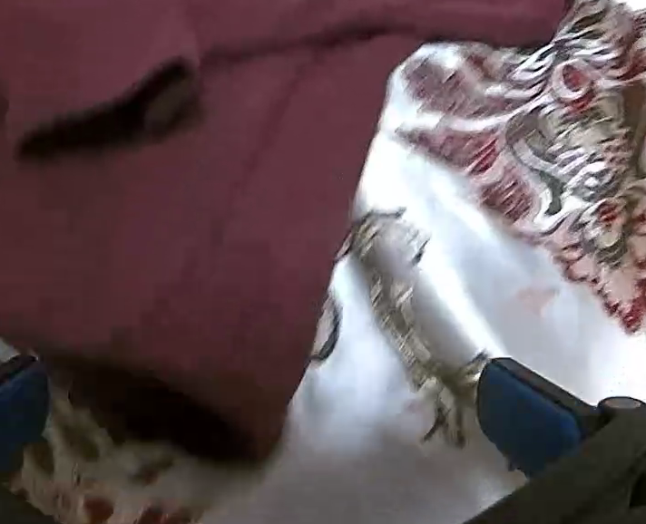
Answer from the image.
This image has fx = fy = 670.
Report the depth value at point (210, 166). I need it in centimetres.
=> ~23.0 cm
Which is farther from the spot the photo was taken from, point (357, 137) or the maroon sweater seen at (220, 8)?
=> The maroon sweater seen at (220, 8)
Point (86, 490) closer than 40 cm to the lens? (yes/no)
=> Yes
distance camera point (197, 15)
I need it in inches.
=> ~10.9 in
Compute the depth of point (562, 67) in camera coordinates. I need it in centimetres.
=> ~29.4 cm
